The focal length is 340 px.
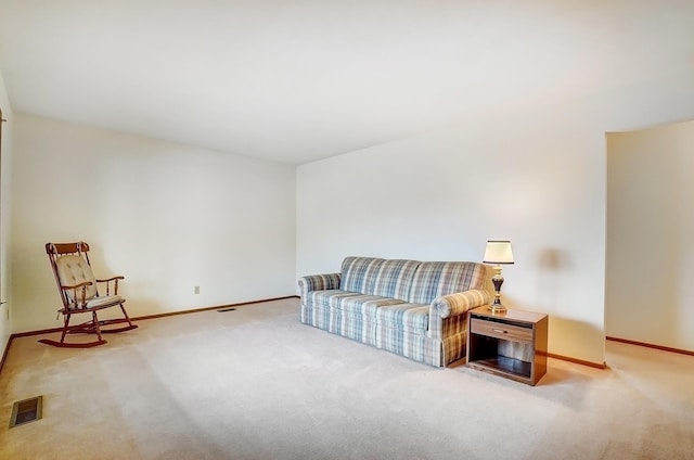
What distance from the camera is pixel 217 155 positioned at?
544 centimetres

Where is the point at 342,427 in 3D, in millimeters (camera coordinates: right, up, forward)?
(-29, -1171, 2023)

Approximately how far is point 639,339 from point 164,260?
5970 mm

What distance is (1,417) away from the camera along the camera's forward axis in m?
2.10

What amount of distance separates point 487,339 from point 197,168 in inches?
180

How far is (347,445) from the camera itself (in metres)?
1.86

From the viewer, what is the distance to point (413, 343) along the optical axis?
3.20 metres

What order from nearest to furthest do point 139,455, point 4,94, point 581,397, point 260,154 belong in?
point 139,455 → point 581,397 → point 4,94 → point 260,154

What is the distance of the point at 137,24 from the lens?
7.08 ft

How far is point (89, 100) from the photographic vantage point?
3418 mm

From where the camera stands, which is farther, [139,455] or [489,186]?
[489,186]

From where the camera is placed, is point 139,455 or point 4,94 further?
point 4,94

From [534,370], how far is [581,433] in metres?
0.65

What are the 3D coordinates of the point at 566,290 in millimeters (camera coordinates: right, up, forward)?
(2077, -569, 3236)

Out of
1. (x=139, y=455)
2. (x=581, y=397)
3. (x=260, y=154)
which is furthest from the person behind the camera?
(x=260, y=154)

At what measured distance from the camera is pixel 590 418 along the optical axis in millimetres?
2148

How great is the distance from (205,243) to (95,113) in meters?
2.20

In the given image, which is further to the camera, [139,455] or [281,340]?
[281,340]

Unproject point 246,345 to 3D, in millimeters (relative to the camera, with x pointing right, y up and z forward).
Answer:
(-1035, -1192, 3529)

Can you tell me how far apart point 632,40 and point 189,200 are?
520 cm

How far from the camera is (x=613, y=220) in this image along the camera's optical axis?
12.9ft

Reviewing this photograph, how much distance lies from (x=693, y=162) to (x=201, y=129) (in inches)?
216

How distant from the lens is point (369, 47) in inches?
94.0
